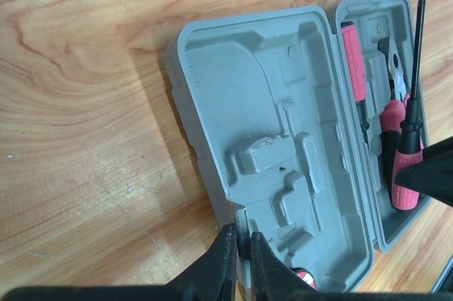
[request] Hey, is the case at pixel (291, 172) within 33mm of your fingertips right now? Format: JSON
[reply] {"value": false}
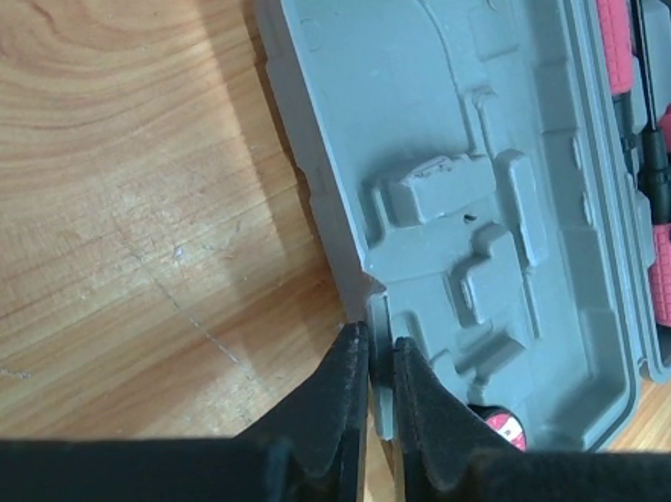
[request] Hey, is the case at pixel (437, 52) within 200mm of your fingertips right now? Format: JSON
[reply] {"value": true}
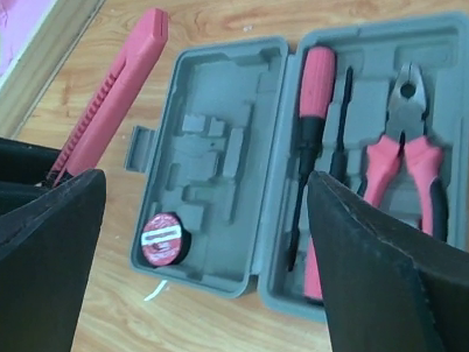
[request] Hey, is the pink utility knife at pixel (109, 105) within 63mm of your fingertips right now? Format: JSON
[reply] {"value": false}
